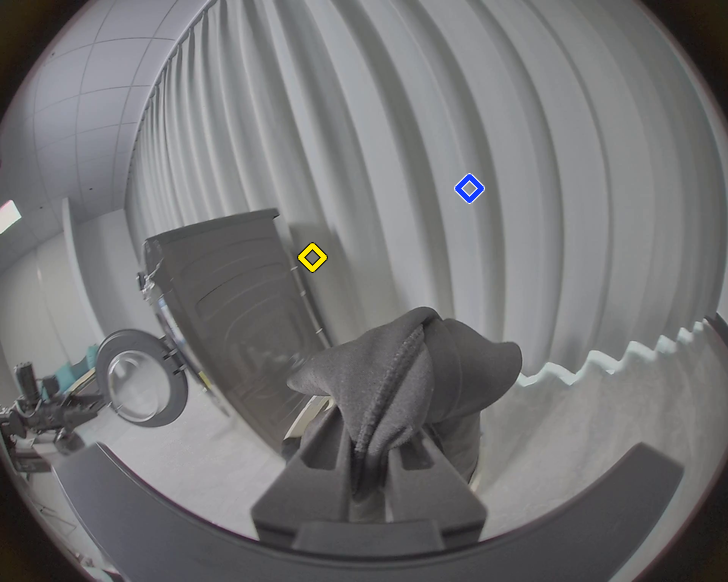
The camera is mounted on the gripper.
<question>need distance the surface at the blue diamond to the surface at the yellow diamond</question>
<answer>59.9 cm</answer>
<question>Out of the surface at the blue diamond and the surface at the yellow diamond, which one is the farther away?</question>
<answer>the surface at the yellow diamond</answer>
